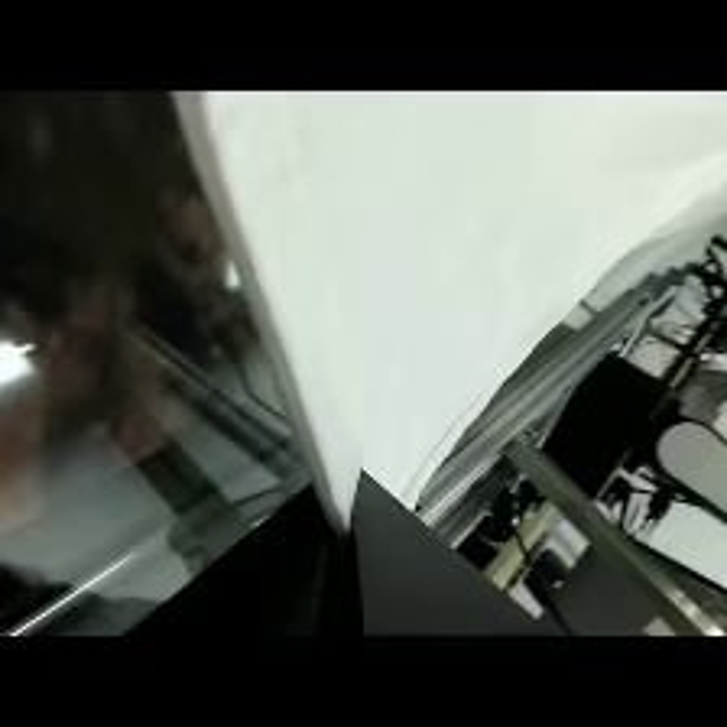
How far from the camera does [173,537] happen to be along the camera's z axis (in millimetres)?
348

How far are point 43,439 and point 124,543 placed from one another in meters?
0.089

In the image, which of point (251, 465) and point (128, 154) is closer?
point (128, 154)

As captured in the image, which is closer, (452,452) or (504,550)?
(452,452)

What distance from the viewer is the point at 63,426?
0.247 meters

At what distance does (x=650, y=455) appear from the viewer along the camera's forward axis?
2.384ft

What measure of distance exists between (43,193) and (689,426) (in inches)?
25.95

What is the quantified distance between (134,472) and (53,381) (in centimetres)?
7.1

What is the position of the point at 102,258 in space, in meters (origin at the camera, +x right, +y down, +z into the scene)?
(-0.066, -0.033, 0.217)

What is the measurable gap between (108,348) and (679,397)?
0.636 metres

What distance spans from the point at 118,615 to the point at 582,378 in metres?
0.512

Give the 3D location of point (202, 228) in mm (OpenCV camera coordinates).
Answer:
(-43, -46, 243)

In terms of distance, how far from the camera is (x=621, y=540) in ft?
1.833

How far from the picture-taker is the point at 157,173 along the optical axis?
8.47 inches

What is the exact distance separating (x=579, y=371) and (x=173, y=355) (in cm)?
51.8

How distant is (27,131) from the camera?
6.97 inches

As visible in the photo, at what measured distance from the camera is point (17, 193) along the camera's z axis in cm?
18.4

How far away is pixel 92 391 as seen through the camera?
0.248 meters

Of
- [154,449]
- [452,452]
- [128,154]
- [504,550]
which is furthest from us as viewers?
[504,550]

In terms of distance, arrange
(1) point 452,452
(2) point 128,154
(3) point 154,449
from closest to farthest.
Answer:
1. (2) point 128,154
2. (3) point 154,449
3. (1) point 452,452

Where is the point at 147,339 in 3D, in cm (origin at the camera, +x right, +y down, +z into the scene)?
(-6.2, -1.2, 25.4)

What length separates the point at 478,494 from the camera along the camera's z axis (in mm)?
738

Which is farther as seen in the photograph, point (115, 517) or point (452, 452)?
point (452, 452)
